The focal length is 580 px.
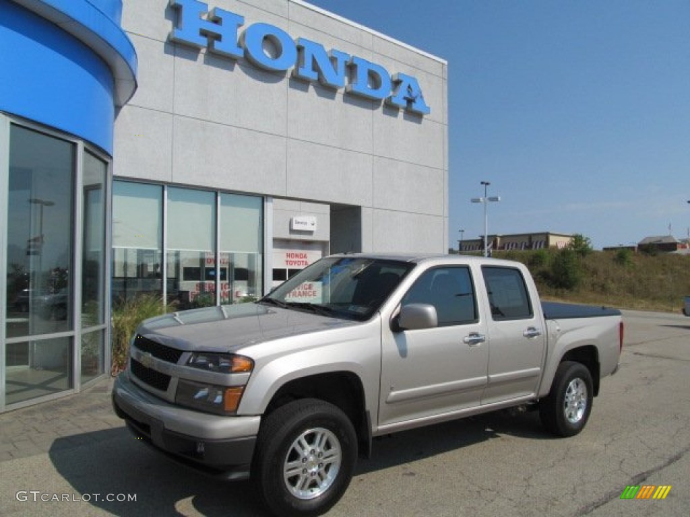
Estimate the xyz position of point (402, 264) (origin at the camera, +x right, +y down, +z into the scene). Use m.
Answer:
(0.49, 0.05, 5.01)

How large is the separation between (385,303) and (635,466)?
110 inches

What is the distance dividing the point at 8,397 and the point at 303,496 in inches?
174

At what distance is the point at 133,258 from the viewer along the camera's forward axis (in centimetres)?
1113

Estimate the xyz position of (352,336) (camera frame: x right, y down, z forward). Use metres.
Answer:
(0.05, 0.56, 4.20)

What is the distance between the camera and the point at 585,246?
5969cm

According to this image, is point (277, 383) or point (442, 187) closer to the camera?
point (277, 383)

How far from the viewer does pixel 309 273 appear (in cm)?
562

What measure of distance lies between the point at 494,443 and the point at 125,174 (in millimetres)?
8317

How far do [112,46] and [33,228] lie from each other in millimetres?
2559

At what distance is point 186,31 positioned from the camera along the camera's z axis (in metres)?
11.5

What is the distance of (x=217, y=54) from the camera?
12.1 m

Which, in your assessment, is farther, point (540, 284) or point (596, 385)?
point (540, 284)

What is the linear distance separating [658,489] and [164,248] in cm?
941

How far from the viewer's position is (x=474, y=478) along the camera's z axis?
15.8 feet

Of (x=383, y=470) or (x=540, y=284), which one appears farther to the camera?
(x=540, y=284)

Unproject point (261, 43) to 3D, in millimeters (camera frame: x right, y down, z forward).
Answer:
(-1821, -4710, 12766)

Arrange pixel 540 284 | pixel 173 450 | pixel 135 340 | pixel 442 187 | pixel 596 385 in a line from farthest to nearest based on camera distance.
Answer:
pixel 540 284
pixel 442 187
pixel 596 385
pixel 135 340
pixel 173 450

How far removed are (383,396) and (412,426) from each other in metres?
0.47

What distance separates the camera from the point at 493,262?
5.68 m

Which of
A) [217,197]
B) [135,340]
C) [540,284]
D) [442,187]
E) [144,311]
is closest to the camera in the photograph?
[135,340]

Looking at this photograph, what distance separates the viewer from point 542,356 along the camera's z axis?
5.70m

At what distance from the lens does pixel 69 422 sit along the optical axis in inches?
240
